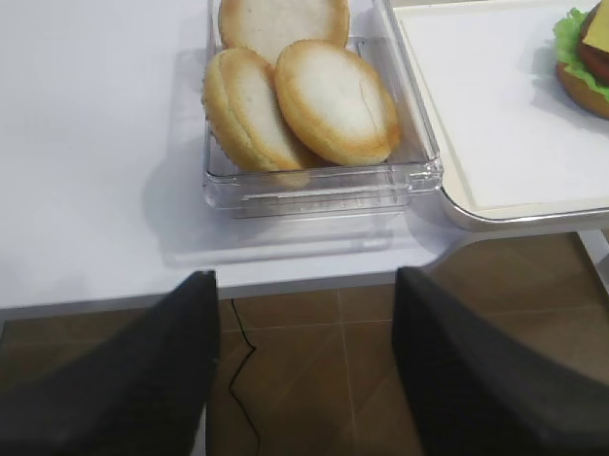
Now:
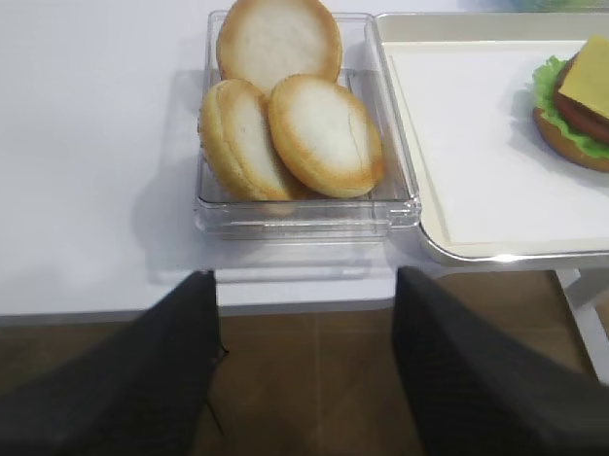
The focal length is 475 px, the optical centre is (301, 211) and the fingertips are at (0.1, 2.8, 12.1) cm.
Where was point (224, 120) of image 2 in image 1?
[228, 88]
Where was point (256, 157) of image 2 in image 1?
[264, 128]
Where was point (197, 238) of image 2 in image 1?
[210, 219]
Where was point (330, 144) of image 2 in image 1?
[341, 110]
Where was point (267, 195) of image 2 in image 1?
[278, 166]
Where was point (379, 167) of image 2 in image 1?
[395, 133]
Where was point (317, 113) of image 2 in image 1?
[326, 79]
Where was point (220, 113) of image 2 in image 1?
[223, 81]
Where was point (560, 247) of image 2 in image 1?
[594, 204]
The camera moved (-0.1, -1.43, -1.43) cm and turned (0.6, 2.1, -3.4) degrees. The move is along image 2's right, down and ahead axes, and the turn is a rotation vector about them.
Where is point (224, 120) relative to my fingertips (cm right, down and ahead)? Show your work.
Match in image 1: (228, 88)
Lens distortion: small
With the camera's turn undone = (228, 88) rotated by (-0.6, -2.1, 3.4) degrees = (218, 88)
Parallax in y = 88 - 120 = -32 px
Pixels from centre = 88 - 211 = -123 px
Depth = (focal length * move down - pixels from centre * move ahead) / parallax = (475 * (-1.43) - (-123) * (-1.43)) / (-32) = (-679.25 - 175.89) / (-32) = -855.14 / (-32) = 26.7 cm
Right of the camera = (x - centre x) * depth / focal length = (224 - 301) * 26.7 / 475 = -4.3 cm
Down from the camera = (y - centre y) * depth / focal length = (120 - 211) * 26.7 / 475 = -5.1 cm
Offset = (right, down, depth) - fingertips = (-4.3, -5.1, 26.7) - (0.1, 2.8, 12.1) = (-4.4, -7.9, 14.6) cm
Is that point where the fingertips would close? no
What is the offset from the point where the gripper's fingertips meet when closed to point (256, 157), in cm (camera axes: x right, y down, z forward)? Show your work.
Match in image 1: (264, 128)
Lens distortion: small
With the camera's turn undone = (264, 128) rotated by (-0.6, -2.1, 3.4) degrees = (251, 130)
Parallax in y = 130 - 157 = -27 px
Pixels from centre = 130 - 211 = -81 px
Depth = (focal length * move down - pixels from centre * move ahead) / parallax = (475 * (-1.43) - (-81) * (-1.43)) / (-27) = (-679.25 - 115.83) / (-27) = -795.08 / (-27) = 29.4 cm
Right of the camera = (x - centre x) * depth / focal length = (256 - 301) * 29.4 / 475 = -2.8 cm
Down from the camera = (y - centre y) * depth / focal length = (157 - 211) * 29.4 / 475 = -3.3 cm
Offset = (right, down, depth) - fingertips = (-2.8, -3.3, 29.4) - (0.1, 2.8, 12.1) = (-2.9, -6.1, 17.3) cm
Is that point where the fingertips would close? no
